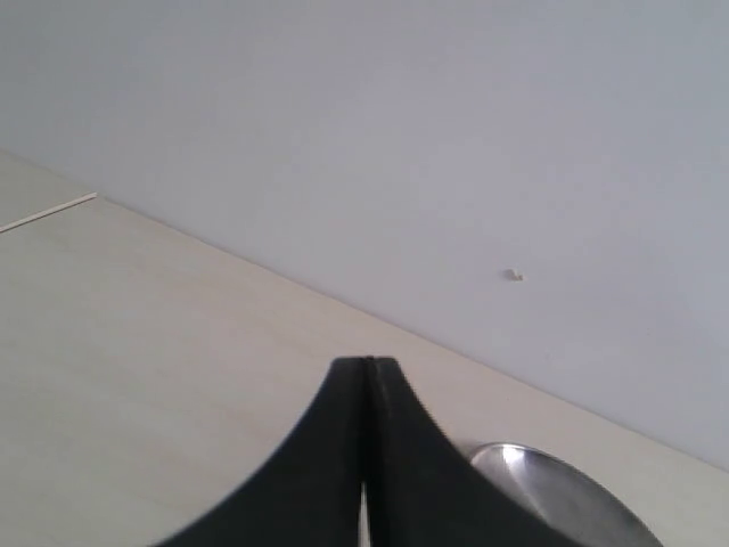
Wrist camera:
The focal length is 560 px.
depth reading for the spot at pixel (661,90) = 598 mm
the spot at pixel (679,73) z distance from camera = 590 mm
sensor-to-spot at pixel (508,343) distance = 725 mm
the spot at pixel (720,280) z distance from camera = 666 mm
